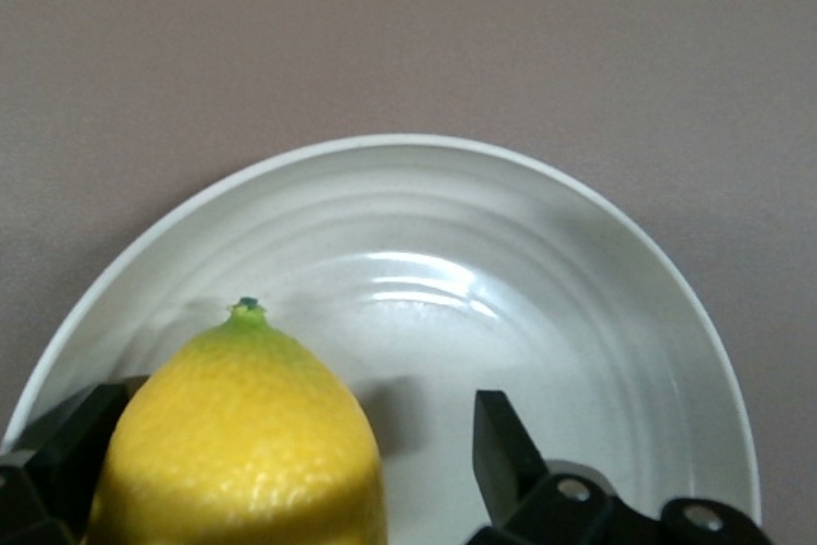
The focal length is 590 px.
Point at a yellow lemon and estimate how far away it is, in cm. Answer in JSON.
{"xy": [241, 445], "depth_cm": 10.9}
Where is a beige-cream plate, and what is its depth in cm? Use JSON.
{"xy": [533, 280], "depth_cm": 16.7}
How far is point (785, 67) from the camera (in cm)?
20.7
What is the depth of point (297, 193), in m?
0.149
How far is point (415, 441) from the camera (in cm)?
16.2
